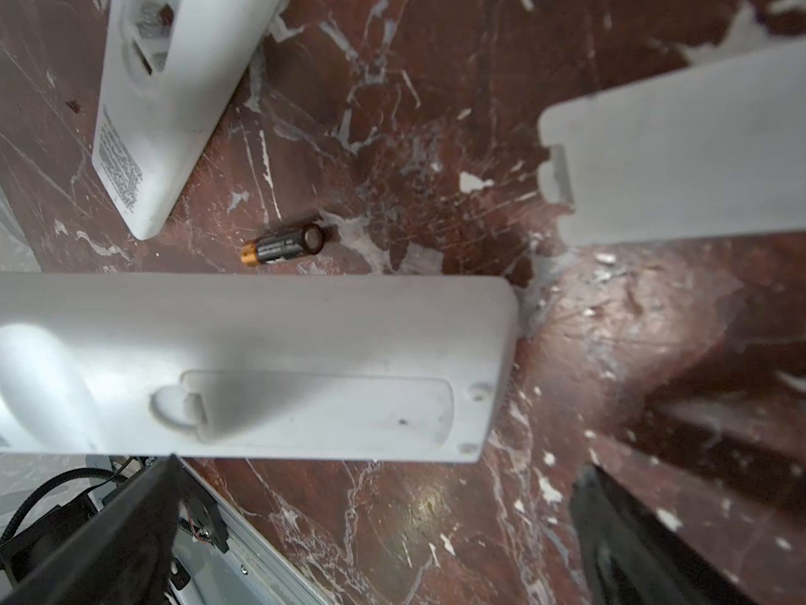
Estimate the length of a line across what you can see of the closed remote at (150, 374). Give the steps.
Physical span ≈ 4.2 cm
Endpoints: (149, 455), (152, 274)
Span in pixels = √((152 − 149)² + (455 − 274)²) = 181 px
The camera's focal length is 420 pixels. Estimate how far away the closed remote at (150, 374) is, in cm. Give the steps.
Distance = focal length × physical span / span in pixels = 420 × 4.2 / 181 = 9.7 cm
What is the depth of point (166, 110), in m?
0.141
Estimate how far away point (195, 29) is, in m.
0.115
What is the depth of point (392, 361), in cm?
9.0
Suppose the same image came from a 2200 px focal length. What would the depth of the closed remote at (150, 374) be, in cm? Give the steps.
Distance = focal length × physical span / span in pixels = 2200 × 4.2 / 181 = 51.0 cm
